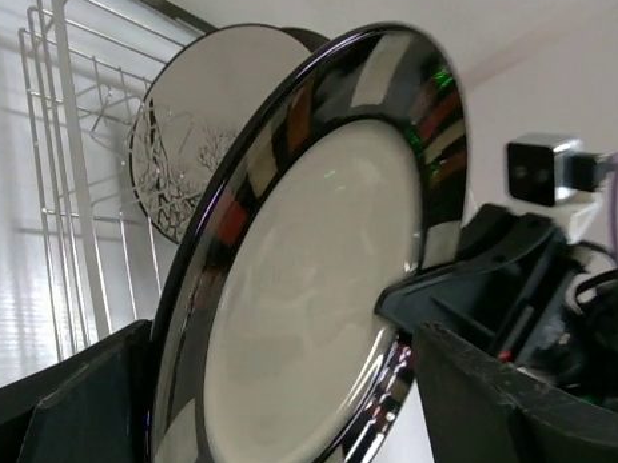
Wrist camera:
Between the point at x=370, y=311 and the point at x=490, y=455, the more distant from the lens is the point at x=370, y=311.
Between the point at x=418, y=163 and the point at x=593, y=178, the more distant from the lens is the point at x=593, y=178.
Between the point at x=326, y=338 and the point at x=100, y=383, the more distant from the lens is the point at x=326, y=338.
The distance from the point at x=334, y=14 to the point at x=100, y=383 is 75 cm.
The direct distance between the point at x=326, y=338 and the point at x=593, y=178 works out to 21 cm.
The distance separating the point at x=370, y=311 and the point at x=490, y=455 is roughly 18 cm.
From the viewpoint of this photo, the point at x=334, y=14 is 77 cm away.
